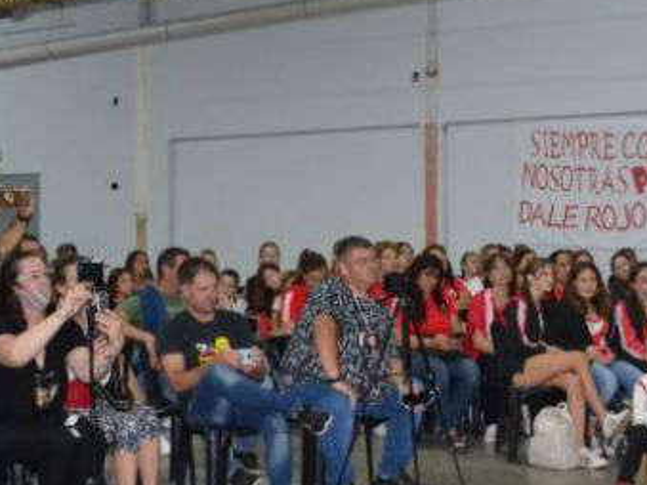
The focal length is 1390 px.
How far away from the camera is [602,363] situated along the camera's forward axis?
323 inches

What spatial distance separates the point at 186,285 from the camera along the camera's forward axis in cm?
676

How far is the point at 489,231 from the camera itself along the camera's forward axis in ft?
41.8

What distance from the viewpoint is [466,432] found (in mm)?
8883

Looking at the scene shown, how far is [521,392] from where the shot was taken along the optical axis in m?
8.09

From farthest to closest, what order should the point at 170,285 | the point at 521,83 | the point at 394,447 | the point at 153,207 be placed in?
the point at 153,207 → the point at 521,83 → the point at 170,285 → the point at 394,447

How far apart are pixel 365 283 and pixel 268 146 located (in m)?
8.30

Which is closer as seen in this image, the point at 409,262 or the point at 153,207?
the point at 409,262

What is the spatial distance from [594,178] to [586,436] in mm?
4282

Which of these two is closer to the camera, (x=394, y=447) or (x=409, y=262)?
(x=394, y=447)

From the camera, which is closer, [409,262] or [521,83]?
[409,262]

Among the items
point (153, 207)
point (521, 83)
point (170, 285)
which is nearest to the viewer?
point (170, 285)

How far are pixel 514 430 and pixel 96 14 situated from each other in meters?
9.84

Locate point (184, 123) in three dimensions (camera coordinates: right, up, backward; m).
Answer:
(-1.49, 1.29, -15.49)

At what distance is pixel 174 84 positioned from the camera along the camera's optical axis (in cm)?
1556

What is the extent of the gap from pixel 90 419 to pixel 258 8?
922cm

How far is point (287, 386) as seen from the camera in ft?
21.6

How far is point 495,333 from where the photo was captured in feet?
27.8

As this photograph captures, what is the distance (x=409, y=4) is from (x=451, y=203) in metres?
1.90

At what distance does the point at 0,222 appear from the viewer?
17.5 meters

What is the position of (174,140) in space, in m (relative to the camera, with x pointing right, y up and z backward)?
(-1.60, 1.11, -15.64)

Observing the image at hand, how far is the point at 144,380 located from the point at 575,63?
5.50m

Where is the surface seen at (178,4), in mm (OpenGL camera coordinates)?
(-1538, 2561, -15488)
